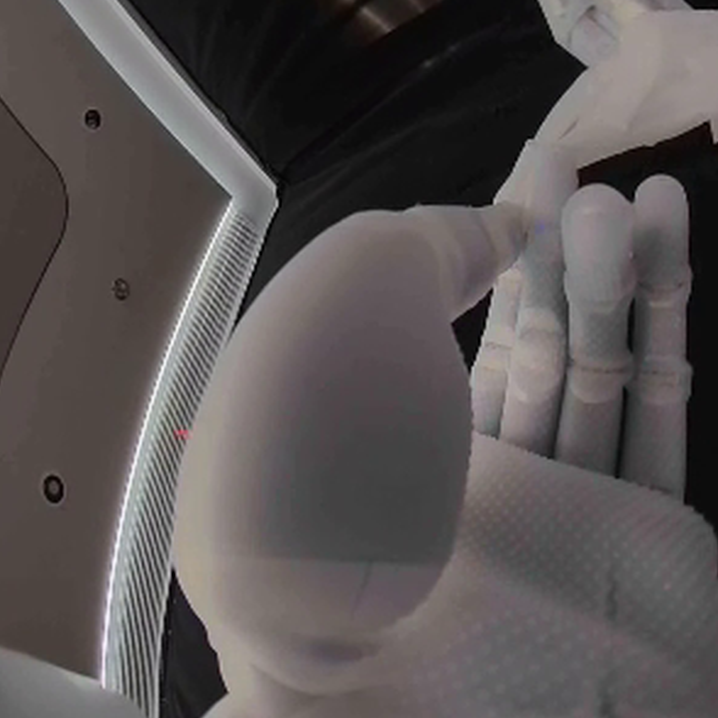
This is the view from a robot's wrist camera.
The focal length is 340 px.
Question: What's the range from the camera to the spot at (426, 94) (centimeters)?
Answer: Approximately 103.3 cm.

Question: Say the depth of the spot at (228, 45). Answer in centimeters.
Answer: Approximately 110.6 cm.

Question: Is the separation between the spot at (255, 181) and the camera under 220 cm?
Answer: Yes.

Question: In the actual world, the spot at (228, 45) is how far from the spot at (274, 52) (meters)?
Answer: 0.217 m

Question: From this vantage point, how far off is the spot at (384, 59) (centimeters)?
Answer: 107.0 cm.

